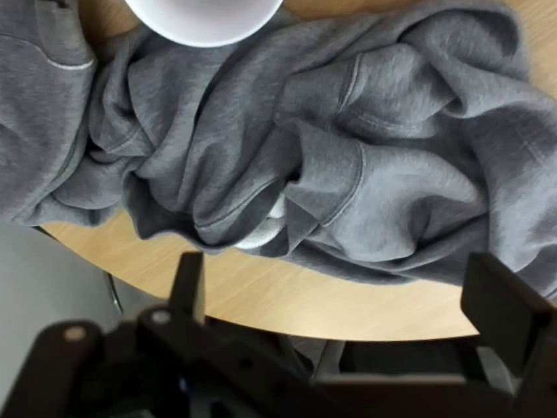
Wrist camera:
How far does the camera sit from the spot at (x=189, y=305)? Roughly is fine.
12 centimeters

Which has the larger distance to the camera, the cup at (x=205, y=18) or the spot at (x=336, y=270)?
The spot at (x=336, y=270)

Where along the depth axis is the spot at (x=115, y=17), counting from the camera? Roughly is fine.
35 centimeters

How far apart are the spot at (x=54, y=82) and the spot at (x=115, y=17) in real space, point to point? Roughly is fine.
7 centimeters

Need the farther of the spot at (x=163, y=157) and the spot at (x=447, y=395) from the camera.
The spot at (x=163, y=157)

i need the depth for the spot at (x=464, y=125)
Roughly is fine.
39 centimeters

